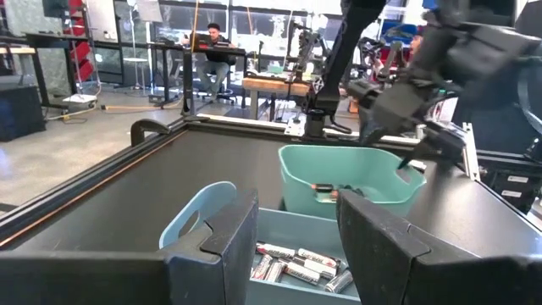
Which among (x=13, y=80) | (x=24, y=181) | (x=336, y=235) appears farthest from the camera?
(x=13, y=80)

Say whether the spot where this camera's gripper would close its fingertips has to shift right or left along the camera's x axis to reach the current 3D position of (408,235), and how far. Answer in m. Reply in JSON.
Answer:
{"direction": "right", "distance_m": 0.023}

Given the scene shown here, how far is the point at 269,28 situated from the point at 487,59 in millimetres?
3566

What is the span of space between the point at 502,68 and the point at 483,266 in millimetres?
320

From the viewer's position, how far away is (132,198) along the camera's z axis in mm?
462

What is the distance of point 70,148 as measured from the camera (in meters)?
2.463

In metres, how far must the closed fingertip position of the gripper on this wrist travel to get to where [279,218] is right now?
0.245

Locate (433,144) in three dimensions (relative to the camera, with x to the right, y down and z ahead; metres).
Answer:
(0.220, -0.016, 0.376)

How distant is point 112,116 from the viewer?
3505 millimetres

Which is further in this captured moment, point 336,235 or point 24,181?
point 24,181

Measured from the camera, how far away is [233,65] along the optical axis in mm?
3557

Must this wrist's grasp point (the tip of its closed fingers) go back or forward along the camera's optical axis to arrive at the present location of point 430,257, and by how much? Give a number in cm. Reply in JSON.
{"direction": "back", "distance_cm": 5.2}

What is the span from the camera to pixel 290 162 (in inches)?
19.70

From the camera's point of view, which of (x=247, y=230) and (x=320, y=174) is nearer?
(x=247, y=230)

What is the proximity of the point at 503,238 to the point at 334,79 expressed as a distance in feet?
1.462

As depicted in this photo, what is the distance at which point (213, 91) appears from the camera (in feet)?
11.896

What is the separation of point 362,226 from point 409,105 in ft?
1.046

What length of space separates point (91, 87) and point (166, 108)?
4.491ft

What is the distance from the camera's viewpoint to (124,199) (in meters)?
0.457

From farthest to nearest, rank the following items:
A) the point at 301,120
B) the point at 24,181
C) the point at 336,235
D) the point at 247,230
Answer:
the point at 24,181, the point at 301,120, the point at 336,235, the point at 247,230

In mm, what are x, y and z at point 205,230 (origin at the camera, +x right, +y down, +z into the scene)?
(-17, 19, 70)

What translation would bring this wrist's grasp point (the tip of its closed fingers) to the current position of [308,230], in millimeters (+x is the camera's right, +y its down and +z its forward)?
(34, 74, 235)

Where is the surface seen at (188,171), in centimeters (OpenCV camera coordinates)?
(-17.8, 3.3, 57.5)

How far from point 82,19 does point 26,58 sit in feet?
2.767

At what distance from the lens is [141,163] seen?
599 mm

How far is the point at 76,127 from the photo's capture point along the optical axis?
299.7cm

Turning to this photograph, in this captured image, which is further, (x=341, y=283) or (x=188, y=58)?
(x=188, y=58)
